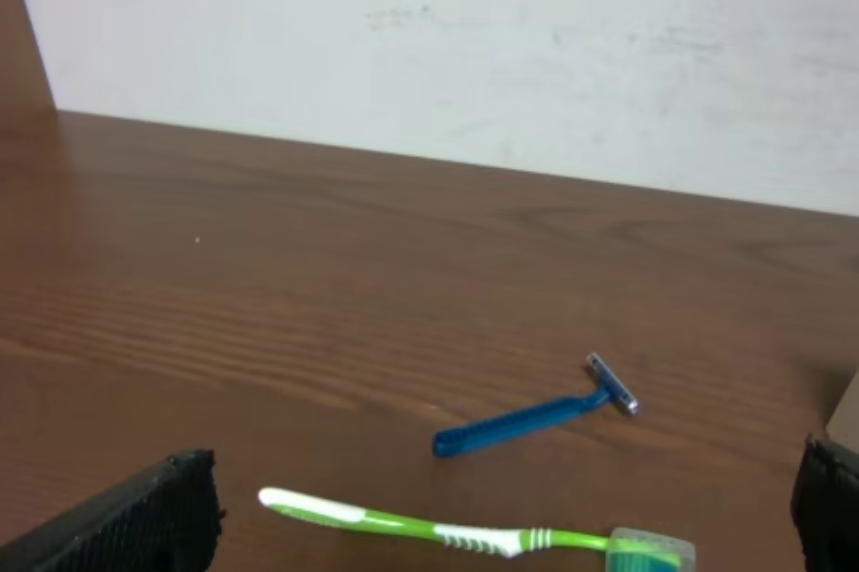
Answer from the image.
On a mirror-reversed display of this view, which side of the green toothbrush located at (649, 558) would the blue razor located at (463, 438) show up on, left or right?
(A) left
(B) right
(B) right
In standard pixel coordinates, does the blue razor located at (463, 438) have a larger x-coordinate than the green toothbrush located at (649, 558)?
(A) yes
(B) no
(B) no
